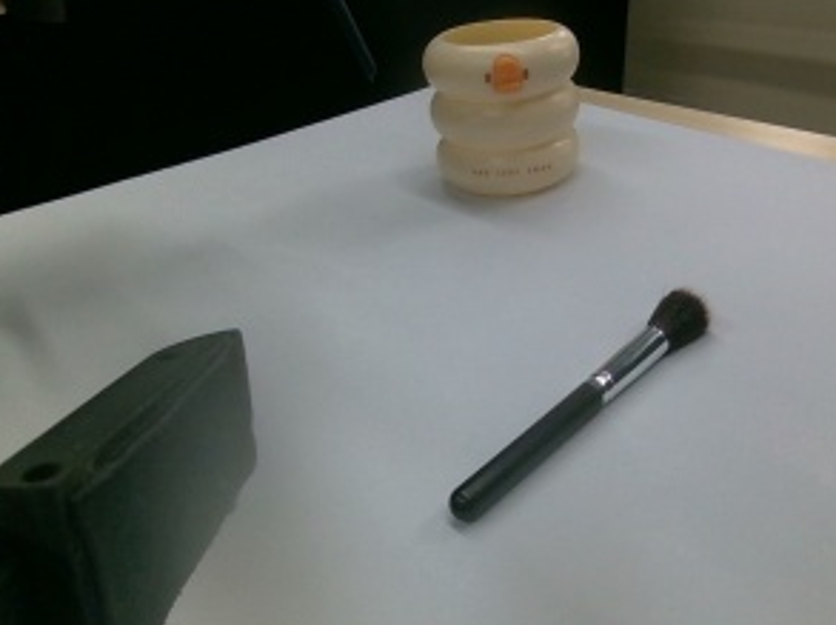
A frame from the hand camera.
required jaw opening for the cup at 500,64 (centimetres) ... 9.6
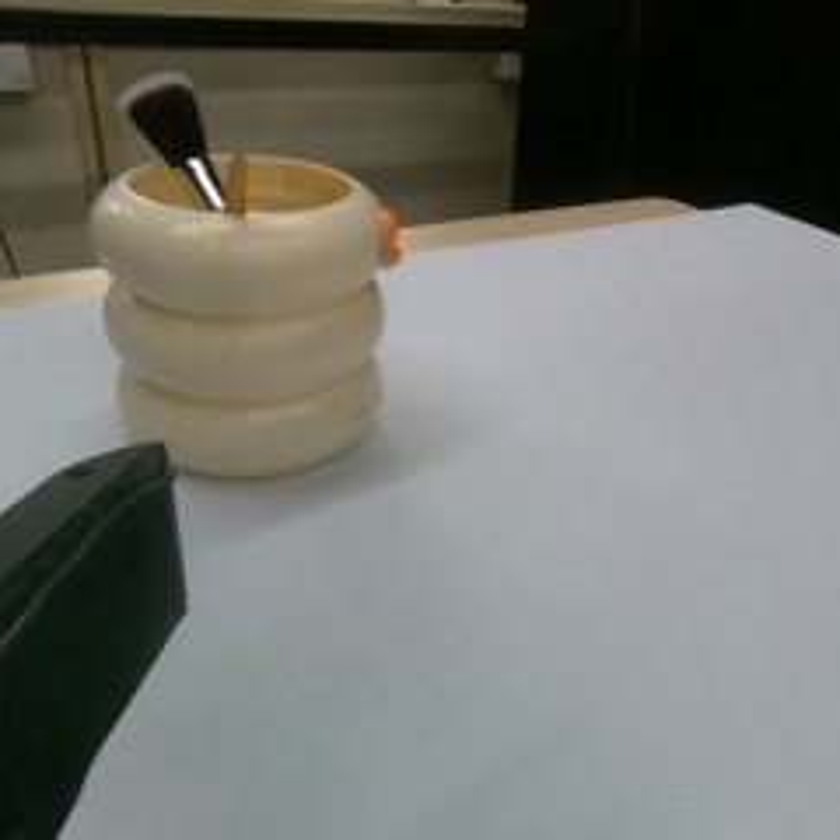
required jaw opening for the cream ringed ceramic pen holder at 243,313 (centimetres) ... 9.6
